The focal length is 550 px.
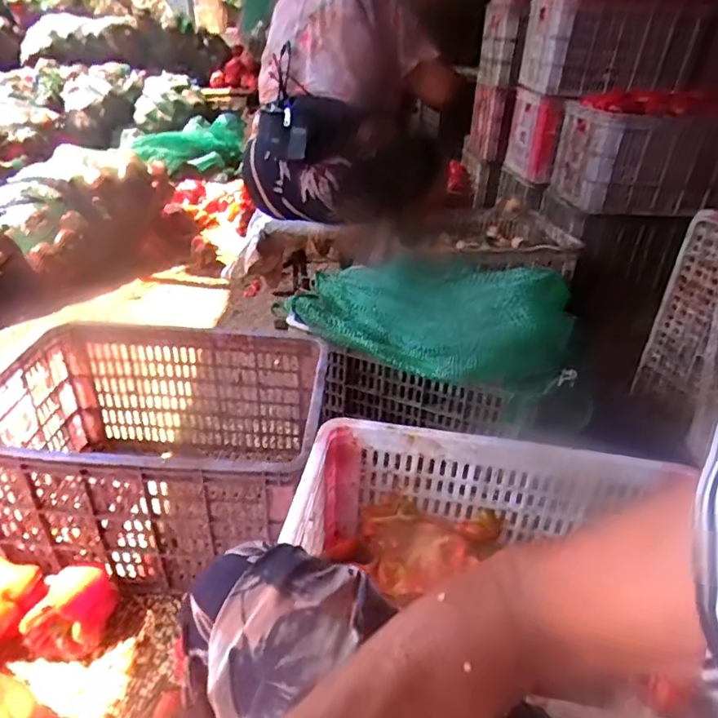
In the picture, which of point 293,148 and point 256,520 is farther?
point 293,148

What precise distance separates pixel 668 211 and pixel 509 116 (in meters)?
0.75

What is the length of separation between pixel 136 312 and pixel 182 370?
82.0 centimetres

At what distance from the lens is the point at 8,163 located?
7.915 feet

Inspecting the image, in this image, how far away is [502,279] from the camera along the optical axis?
961 millimetres

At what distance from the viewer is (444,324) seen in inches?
37.91

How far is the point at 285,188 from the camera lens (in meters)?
1.45

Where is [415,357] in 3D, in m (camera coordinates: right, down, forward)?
(0.099, -0.002, 0.968)

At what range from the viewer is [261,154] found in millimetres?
1422

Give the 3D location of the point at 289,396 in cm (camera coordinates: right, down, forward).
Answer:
(-13.7, 7.4, 108.8)

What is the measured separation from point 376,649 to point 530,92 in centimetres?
219.1

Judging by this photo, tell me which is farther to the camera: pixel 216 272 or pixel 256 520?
pixel 216 272

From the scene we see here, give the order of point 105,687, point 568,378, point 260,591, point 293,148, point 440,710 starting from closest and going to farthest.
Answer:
point 440,710 → point 260,591 → point 105,687 → point 568,378 → point 293,148

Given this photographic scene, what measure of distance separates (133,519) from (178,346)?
356 millimetres

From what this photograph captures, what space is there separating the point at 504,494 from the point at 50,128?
101.57 inches

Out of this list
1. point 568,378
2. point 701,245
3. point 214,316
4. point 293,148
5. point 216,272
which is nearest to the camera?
point 568,378

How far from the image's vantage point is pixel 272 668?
34.9 centimetres

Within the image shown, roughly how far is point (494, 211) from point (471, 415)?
938 millimetres

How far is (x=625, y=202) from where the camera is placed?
1774mm

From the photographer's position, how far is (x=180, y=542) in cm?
82.4

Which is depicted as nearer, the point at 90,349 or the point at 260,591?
the point at 260,591

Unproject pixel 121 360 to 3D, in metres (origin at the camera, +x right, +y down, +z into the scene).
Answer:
(-0.463, 0.002, 1.078)

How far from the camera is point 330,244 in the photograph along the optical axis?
1.64 m
